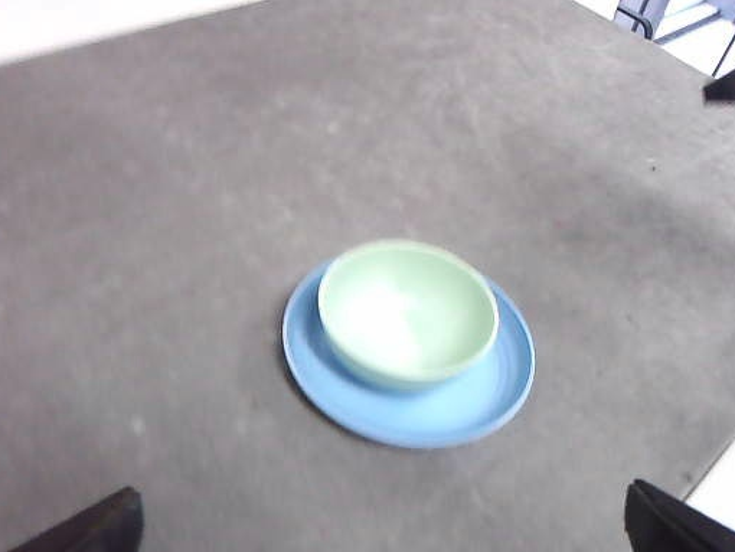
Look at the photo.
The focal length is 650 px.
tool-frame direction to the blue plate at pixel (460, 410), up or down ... Down.
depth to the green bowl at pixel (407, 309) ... 545mm.
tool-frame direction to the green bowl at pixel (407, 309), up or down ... Down.
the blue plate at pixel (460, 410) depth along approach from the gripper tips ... 340mm.
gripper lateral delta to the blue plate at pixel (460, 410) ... Right 54mm.
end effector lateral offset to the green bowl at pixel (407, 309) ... Right 16mm.
